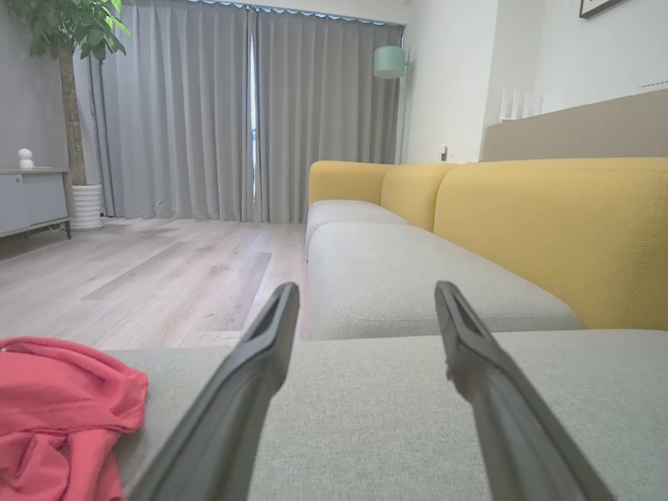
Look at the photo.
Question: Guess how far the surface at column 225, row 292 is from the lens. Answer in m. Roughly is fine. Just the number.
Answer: 1.7

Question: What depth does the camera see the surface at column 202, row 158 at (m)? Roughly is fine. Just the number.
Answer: 3.5

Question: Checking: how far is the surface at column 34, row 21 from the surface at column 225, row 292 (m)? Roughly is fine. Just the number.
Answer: 2.5

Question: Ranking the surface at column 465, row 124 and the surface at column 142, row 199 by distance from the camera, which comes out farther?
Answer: surface at column 142, row 199

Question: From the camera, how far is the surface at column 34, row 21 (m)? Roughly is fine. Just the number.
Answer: 2.5

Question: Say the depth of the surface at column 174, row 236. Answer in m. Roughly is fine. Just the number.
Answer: 2.8

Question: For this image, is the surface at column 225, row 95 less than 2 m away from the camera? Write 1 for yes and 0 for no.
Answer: 0

